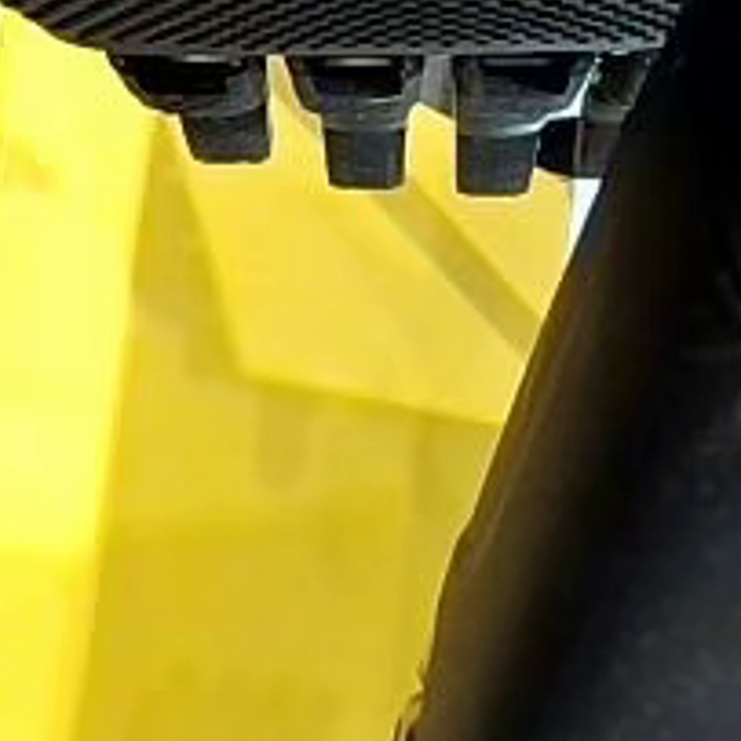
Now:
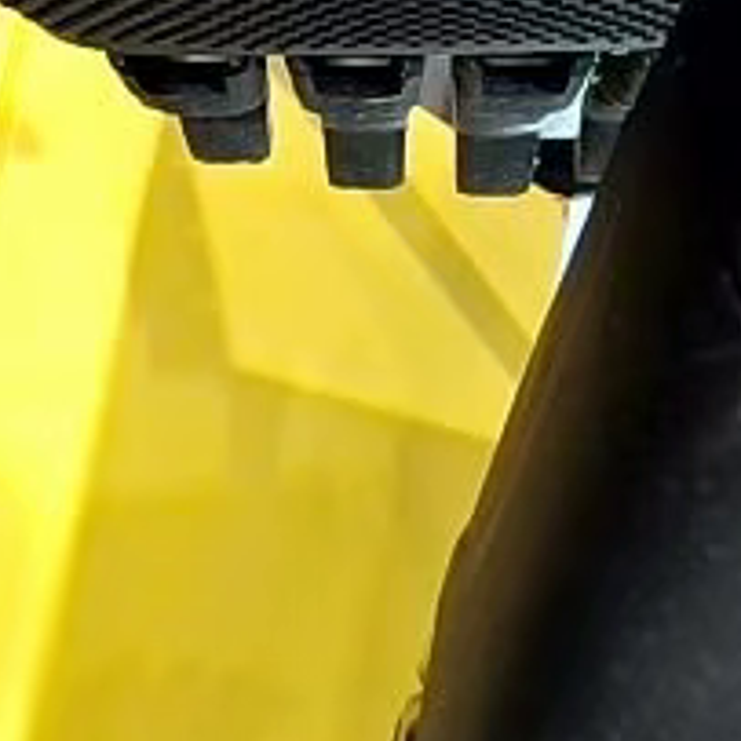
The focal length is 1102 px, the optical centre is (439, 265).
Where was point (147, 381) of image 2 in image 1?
[160, 395]
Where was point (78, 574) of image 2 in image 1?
[106, 591]
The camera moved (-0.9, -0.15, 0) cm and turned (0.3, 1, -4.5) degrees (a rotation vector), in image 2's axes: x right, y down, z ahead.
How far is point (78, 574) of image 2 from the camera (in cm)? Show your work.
Same point in image 1: (106, 591)
Lens distortion: small
Corrected for the turn = (106, 591) rotated by (-0.3, -1, 4.5) degrees = (59, 571)
Shift in x = 59 - 78 = -19 px
Pixels from centre = 59 - 439 = -380 px
Depth = (focal length * move right - pixels from centre * move ahead) / shift = (1102 * (-0.9) - (-380) * 0) / (-19) = (-991.8 - 0) / (-19) = -991.8 / (-19) = 52.2 cm
